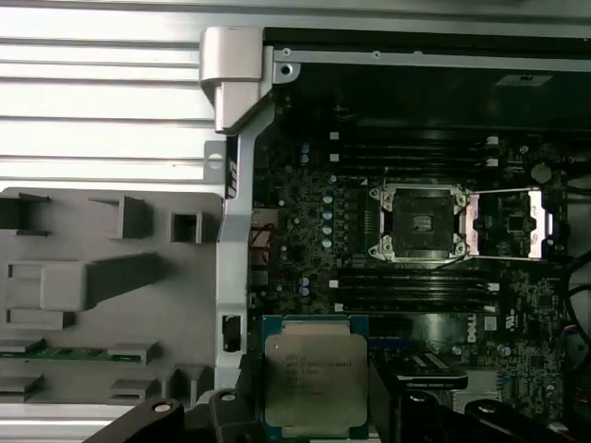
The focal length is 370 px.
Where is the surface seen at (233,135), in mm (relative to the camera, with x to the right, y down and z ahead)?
(-35, -53, 215)

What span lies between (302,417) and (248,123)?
0.513 feet

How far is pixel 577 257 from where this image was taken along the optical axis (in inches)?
12.92

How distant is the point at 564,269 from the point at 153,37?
46.8cm

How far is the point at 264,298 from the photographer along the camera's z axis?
343 mm

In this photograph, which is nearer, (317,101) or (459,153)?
(317,101)

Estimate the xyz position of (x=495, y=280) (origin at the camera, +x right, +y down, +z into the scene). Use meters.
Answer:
(0.194, 0.053, 0.350)

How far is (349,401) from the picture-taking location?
0.15 meters

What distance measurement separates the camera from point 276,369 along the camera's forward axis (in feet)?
0.49

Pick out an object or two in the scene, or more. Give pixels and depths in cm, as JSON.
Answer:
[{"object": "cpu", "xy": [314, 380], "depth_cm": 15.0}, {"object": "green circuit board", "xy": [305, 212], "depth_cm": 34.9}]

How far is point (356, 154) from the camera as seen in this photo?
1.143 feet

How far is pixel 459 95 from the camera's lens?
0.862ft

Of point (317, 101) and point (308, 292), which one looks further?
point (308, 292)

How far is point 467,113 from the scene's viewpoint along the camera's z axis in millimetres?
308

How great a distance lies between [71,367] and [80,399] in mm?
32

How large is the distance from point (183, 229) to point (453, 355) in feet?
0.93

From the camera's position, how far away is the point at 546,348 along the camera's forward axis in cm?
35.1

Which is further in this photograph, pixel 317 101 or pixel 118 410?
pixel 118 410
